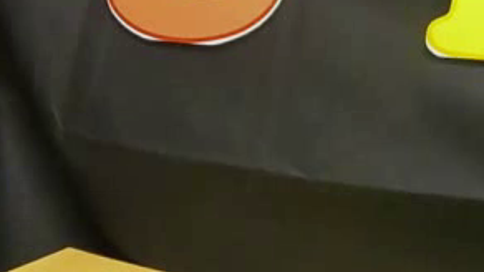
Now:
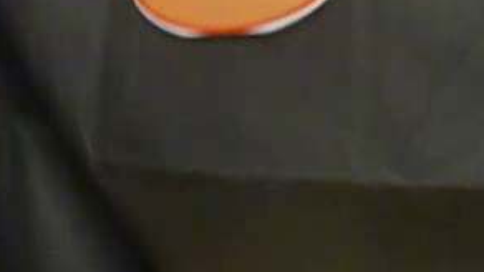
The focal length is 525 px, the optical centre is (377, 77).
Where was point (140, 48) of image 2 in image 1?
[108, 44]
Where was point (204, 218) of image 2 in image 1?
[142, 186]
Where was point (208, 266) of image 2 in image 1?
[139, 226]
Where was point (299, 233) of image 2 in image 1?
[214, 204]
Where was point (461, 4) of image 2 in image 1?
[360, 41]
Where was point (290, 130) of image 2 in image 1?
[217, 123]
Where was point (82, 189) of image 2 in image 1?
[44, 154]
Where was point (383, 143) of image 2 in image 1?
[286, 141]
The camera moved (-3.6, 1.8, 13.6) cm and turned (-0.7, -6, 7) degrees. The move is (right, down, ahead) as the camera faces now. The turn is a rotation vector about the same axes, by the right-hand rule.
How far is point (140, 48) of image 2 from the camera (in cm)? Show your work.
Same point in image 1: (108, 44)
Lens distortion: too large to triangulate
Depth: about 51.4 cm
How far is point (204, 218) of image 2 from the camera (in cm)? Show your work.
Same point in image 1: (142, 186)
Lens distortion: too large to triangulate
Depth: about 48.8 cm
